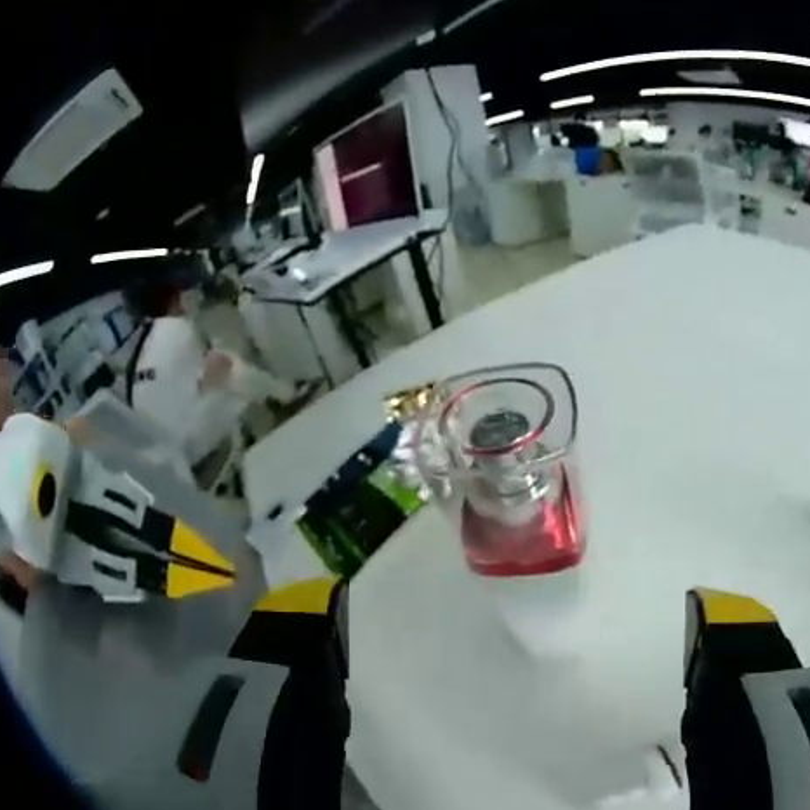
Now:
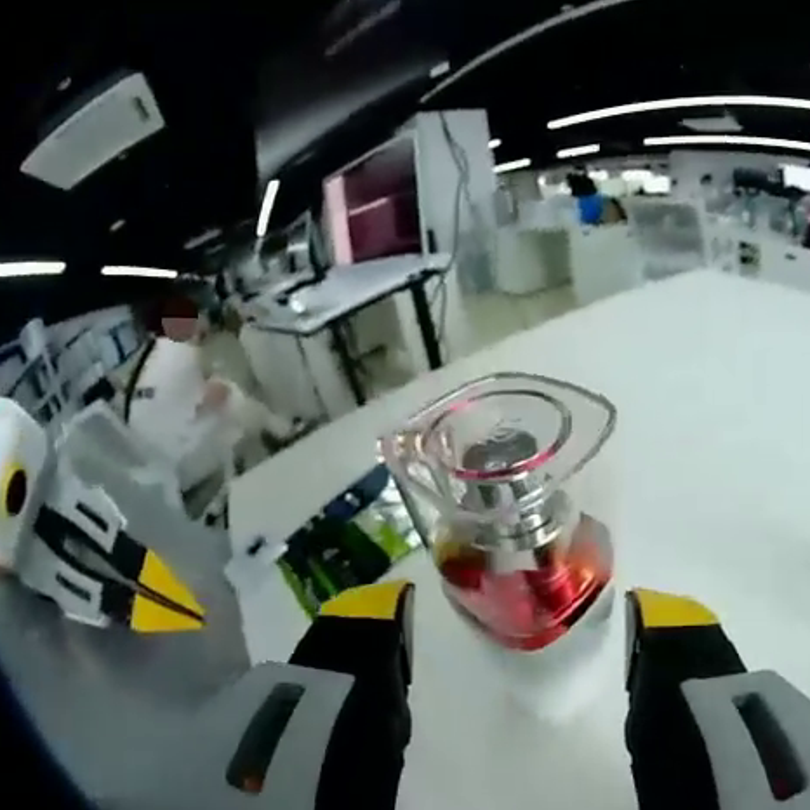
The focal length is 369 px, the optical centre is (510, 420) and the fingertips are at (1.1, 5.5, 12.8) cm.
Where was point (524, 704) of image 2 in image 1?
[519, 641]
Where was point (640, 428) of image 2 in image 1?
[629, 386]
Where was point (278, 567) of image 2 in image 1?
[299, 529]
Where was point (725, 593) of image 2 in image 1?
[706, 545]
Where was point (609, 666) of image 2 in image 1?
[597, 614]
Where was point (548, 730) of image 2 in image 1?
[542, 666]
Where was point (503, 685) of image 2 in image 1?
[501, 624]
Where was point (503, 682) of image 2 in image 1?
[501, 621]
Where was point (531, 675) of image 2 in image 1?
[525, 616]
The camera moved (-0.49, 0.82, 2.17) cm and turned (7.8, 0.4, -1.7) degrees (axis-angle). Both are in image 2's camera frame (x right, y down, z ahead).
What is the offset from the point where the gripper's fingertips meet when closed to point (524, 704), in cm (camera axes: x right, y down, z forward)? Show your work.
In image 1: (519, 641)
Lens distortion: too large to triangulate
Estimated depth ≈ 14.7 cm
Right of the camera ≈ 0.7 cm
Down from the camera ≈ 14.5 cm
From the fingertips = (right, down, depth) − fingertips = (0.7, 14.5, 14.7) − (1.1, 5.5, 12.8) = (-0.4, 9.0, 1.9) cm
Would the fingertips close on that exact spot? no
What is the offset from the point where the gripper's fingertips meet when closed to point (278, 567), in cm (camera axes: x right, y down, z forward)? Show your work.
In image 1: (299, 529)
Lens distortion: too large to triangulate
Estimated depth ≈ 24.2 cm
Right of the camera ≈ -19.1 cm
Down from the camera ≈ 12.1 cm
From the fingertips = (right, down, depth) − fingertips = (-19.1, 12.1, 24.2) − (1.1, 5.5, 12.8) = (-20.2, 6.6, 11.4) cm
Would the fingertips close on that exact spot? no
